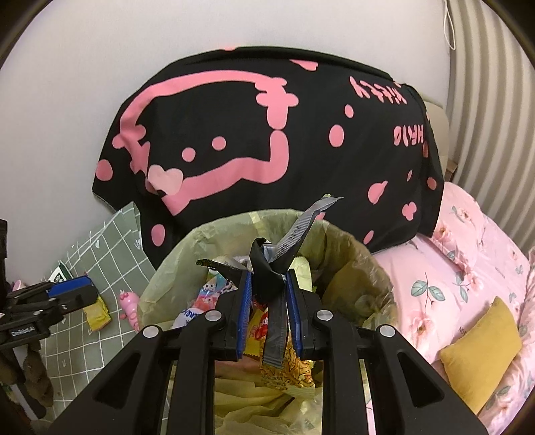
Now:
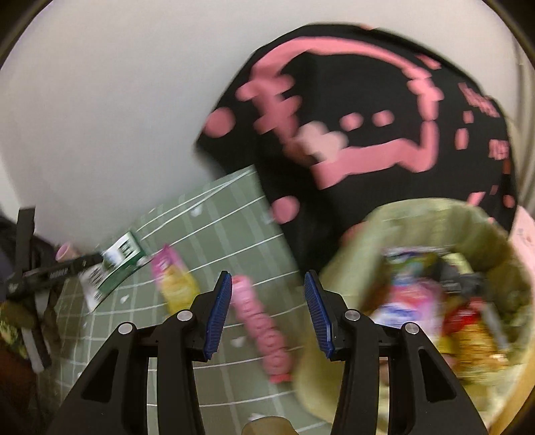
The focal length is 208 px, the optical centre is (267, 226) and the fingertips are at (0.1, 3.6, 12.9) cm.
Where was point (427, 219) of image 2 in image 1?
[241, 233]
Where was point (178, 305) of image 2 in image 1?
[94, 322]
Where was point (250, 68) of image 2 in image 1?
[119, 120]
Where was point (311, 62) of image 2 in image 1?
[156, 108]
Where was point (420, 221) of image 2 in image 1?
[232, 236]
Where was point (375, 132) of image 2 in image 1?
[217, 156]
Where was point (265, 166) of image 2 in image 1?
[141, 201]
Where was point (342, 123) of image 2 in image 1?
[184, 156]
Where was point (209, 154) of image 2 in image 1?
[101, 197]
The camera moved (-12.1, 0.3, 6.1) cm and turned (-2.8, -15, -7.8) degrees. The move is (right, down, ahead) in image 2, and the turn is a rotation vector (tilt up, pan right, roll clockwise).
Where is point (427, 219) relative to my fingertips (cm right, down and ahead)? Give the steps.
Same point in image 1: (241, 233)
Lens distortion: too large to triangulate
Estimated depth ≈ 15.0 cm
Right of the camera ≈ 14.9 cm
Down from the camera ≈ -0.6 cm
From the fingertips = (right, down, depth) - fingertips = (14.9, -0.6, 15.0) - (0.1, 3.6, 12.9) = (14.8, -4.2, 2.1) cm
Between the fingers? no
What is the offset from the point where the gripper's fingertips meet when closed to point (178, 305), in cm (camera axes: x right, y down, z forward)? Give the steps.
Same point in image 1: (94, 322)
Lens distortion: too large to triangulate
Estimated depth ≈ 25.7 cm
Right of the camera ≈ -12.5 cm
Down from the camera ≈ 11.2 cm
From the fingertips = (right, down, depth) - fingertips = (-12.5, 11.2, 25.7) - (0.1, 3.6, 12.9) = (-12.6, 7.6, 12.8) cm
Between the fingers? no
